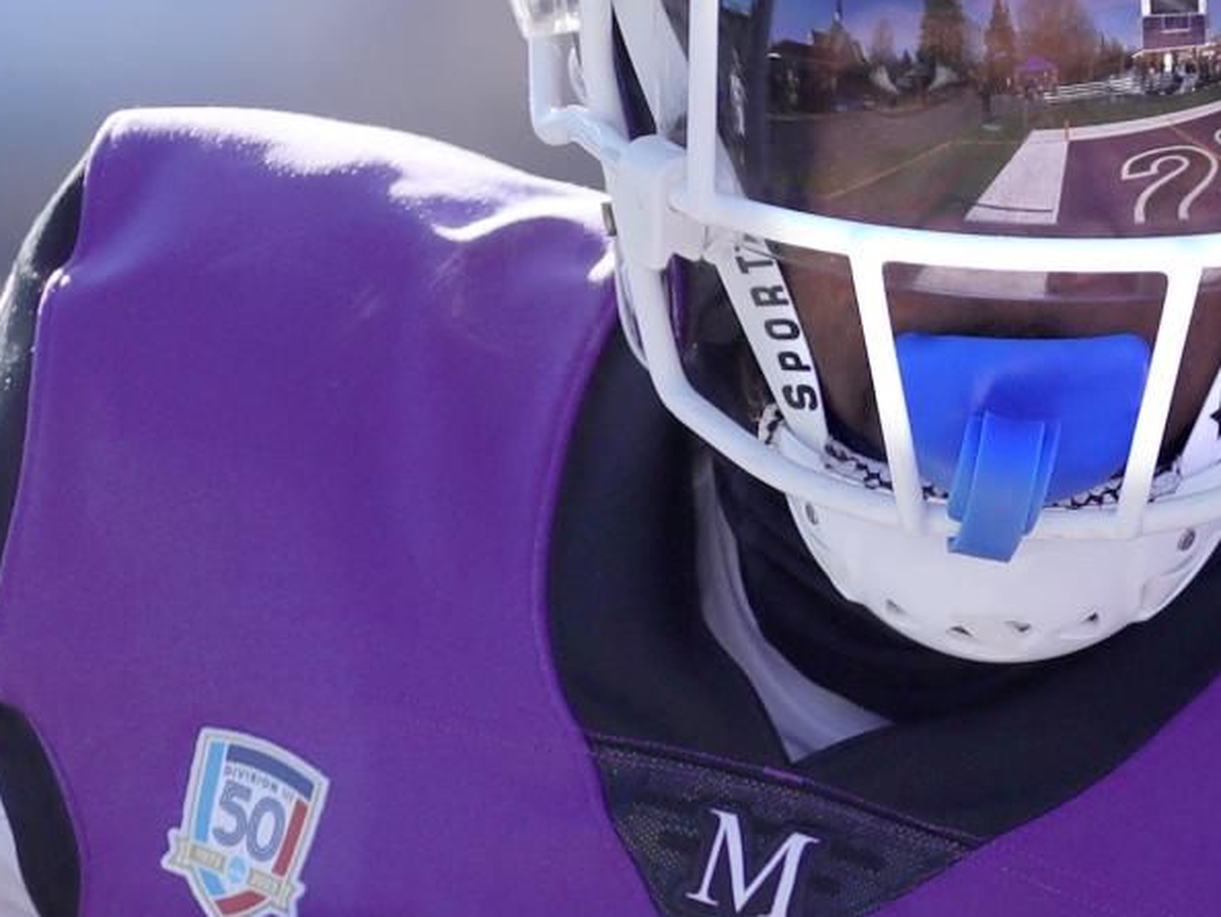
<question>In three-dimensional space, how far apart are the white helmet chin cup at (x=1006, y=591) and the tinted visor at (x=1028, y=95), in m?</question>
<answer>~0.130 m</answer>
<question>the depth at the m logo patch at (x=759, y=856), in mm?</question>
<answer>~1202 mm</answer>
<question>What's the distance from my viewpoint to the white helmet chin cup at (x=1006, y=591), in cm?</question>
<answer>~115.7 cm</answer>
